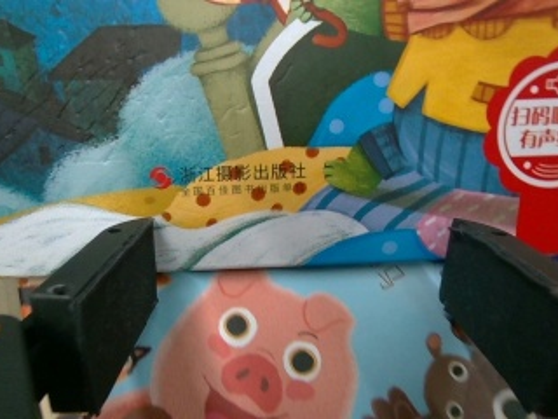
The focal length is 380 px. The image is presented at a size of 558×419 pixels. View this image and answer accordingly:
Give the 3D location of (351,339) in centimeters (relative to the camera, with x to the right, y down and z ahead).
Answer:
(1.8, 3.3, 9.6)

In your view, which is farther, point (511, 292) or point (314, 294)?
point (314, 294)

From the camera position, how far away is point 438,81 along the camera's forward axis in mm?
85

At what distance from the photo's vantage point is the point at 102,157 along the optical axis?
3.26 inches

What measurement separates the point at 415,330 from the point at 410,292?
0.011 meters

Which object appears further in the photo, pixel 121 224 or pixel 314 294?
pixel 314 294

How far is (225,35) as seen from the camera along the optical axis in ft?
0.262

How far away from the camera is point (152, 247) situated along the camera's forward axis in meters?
0.083

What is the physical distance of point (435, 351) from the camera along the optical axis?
0.314ft

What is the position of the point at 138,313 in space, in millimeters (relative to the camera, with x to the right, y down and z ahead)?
(-29, 21, 77)

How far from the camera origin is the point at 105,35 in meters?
0.079

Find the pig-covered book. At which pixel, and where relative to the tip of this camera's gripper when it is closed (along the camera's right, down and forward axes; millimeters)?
[267,341], offset (-6, 27, -18)

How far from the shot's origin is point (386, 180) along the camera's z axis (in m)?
0.088

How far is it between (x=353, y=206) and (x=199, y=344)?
5.1 centimetres

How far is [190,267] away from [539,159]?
8.4cm

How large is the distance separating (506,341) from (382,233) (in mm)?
32

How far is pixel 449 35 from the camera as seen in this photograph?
8.6 centimetres
